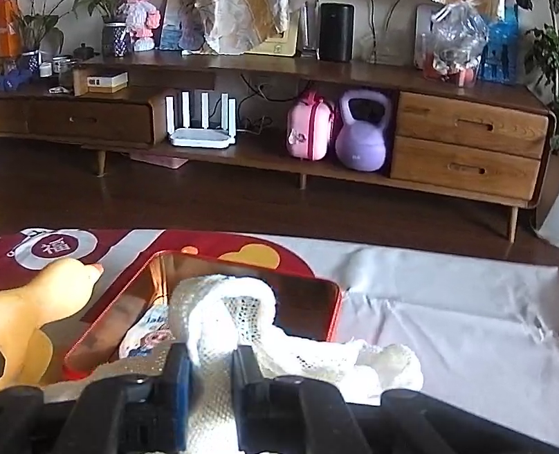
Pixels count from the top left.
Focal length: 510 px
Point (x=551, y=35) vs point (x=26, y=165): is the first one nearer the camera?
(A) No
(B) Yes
(B)
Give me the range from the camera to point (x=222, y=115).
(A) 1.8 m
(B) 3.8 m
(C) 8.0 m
(A)
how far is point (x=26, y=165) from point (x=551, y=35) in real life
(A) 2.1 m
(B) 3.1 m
(A)
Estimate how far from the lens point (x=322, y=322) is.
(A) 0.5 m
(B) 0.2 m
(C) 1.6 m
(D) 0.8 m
(A)
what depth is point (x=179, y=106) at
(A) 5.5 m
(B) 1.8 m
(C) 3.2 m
(B)
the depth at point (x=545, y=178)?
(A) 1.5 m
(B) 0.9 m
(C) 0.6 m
(A)
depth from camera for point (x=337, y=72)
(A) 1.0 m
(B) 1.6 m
(B)
